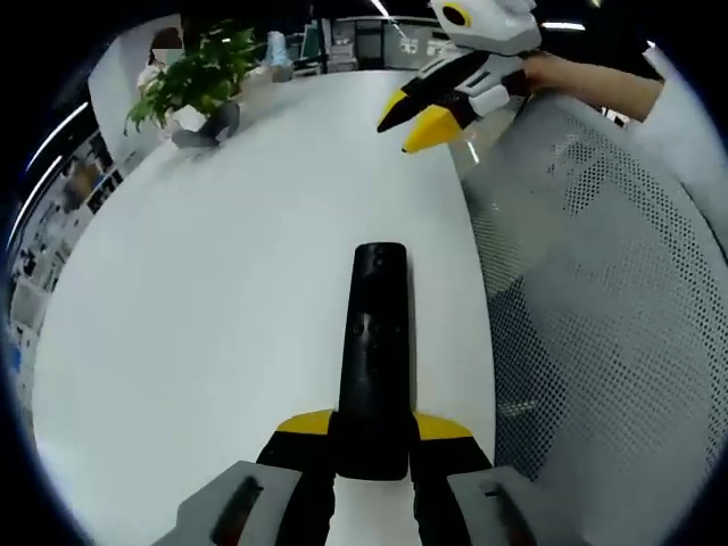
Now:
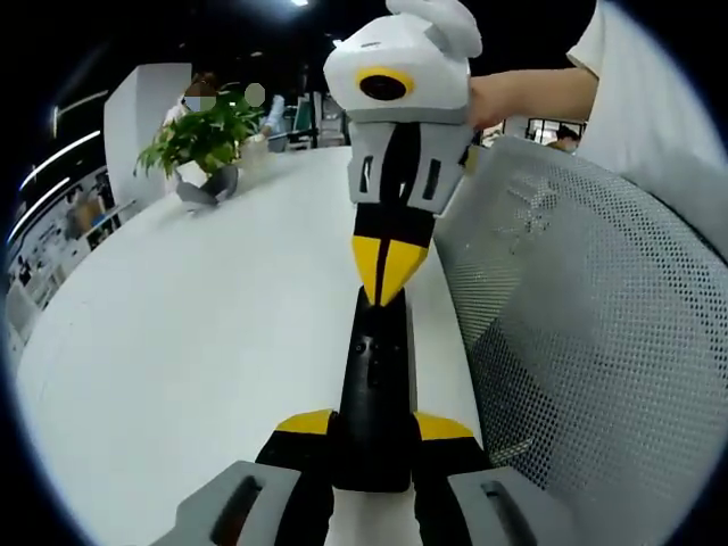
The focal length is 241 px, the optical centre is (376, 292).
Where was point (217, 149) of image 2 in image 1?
[214, 88]
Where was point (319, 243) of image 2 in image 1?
[332, 182]
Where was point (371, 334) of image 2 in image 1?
moved
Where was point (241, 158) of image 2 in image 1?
[242, 92]
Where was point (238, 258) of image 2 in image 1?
[243, 204]
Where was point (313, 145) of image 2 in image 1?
[323, 70]
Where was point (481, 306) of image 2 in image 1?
[506, 261]
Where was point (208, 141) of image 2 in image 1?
[203, 81]
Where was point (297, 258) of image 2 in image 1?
[308, 201]
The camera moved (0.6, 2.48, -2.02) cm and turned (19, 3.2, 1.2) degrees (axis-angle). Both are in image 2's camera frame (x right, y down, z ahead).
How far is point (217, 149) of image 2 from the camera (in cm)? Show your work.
Match in image 1: (214, 88)
Lens distortion: too large to triangulate
Depth by eye ≈ 42.0 cm
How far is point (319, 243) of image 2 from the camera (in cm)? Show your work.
Match in image 1: (332, 182)
Lens distortion: too large to triangulate
Depth by eye ≈ 28.4 cm
